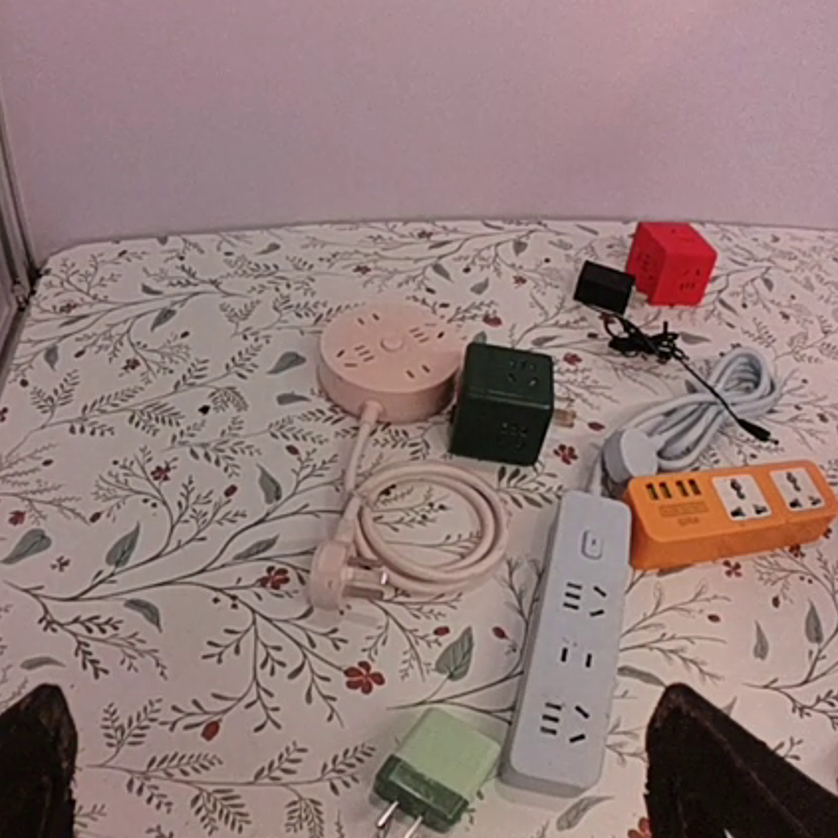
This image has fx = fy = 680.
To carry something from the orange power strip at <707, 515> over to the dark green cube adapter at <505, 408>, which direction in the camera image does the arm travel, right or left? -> left
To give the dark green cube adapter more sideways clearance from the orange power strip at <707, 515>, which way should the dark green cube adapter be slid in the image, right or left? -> left
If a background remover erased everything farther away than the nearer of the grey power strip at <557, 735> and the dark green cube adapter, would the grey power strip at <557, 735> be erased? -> no
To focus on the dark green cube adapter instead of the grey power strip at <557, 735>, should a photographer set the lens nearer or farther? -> farther
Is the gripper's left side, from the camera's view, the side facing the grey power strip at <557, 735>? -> no
